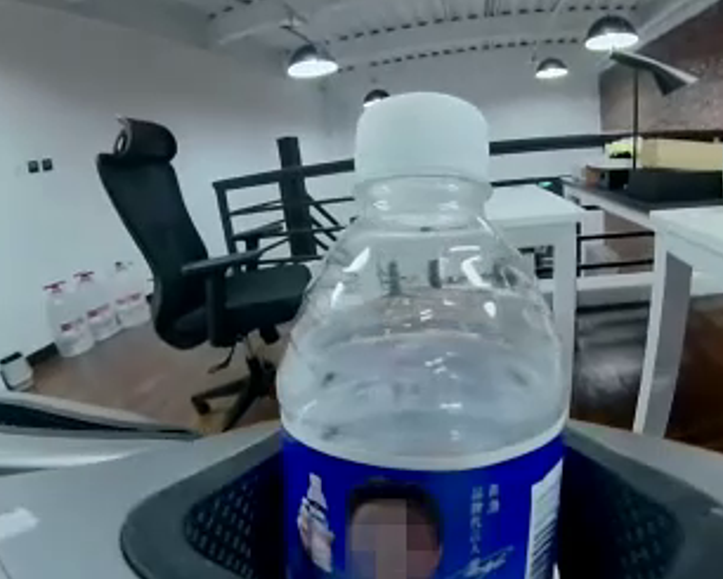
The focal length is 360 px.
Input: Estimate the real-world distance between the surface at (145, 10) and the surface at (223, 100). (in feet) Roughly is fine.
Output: 4
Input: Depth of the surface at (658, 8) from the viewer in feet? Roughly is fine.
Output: 8
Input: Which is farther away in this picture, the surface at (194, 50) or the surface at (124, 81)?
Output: surface at (194, 50)
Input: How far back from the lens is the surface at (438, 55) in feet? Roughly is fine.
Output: 15
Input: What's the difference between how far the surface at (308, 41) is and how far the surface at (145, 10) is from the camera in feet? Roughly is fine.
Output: 6
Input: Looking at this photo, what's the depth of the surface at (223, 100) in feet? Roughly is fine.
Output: 12
